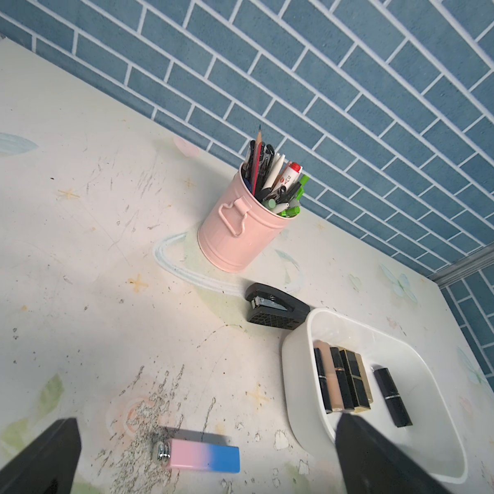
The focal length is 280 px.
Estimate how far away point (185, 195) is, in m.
0.443
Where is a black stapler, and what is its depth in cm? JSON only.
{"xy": [277, 309], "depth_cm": 36.8}
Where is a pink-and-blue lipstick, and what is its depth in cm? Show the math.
Position in the image: (178, 453)
Edge pixels: (154, 452), (239, 458)
Span in the image = √((239 - 154)² + (458 - 452)²) = 85 px
Real span ≈ 7.8 cm
Distance = focal length · real span / span in the image = 280 · 7.8 / 85 = 25.7 cm
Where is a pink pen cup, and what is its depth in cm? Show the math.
Position in the image: (238, 229)
Edge pixels: (214, 207), (262, 249)
Span in the image = √((262 - 214)² + (249 - 207)²) = 64 px
Real span ≈ 8.3 cm
Distance = focal length · real span / span in the image = 280 · 8.3 / 64 = 36.3 cm
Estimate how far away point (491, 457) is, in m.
0.491
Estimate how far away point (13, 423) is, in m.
0.207
